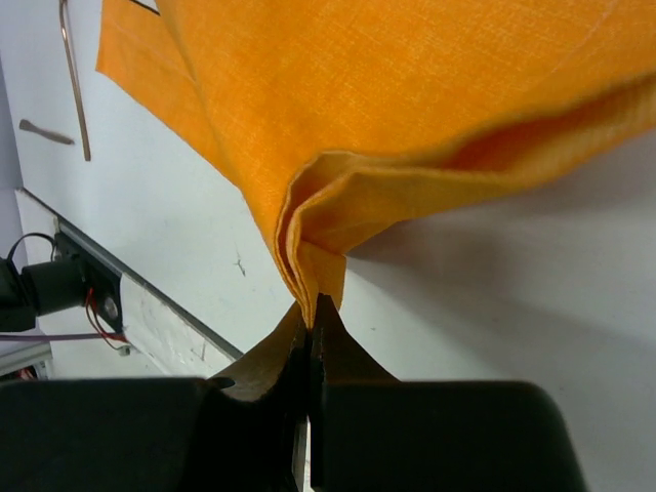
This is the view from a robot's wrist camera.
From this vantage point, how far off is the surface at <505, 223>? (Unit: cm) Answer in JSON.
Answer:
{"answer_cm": 15.9}
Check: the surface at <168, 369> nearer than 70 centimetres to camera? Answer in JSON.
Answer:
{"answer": true}
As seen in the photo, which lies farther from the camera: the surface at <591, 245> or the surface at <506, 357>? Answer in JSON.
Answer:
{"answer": "surface at <506, 357>"}
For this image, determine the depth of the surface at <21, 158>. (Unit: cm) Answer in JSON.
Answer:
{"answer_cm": 62.0}
